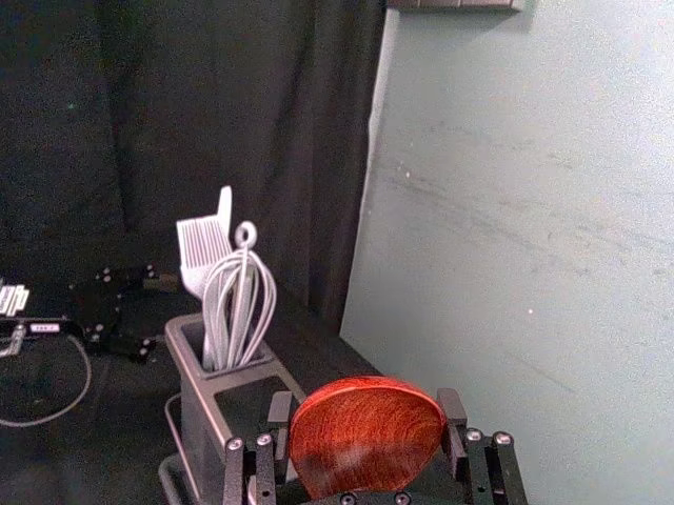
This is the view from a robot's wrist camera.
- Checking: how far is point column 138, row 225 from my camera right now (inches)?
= 32.4
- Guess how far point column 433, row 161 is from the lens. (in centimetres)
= 79.0
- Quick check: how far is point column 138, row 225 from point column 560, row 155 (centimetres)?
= 76.2
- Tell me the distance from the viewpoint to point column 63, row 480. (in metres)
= 0.350
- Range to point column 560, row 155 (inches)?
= 23.9
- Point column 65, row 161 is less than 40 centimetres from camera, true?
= No
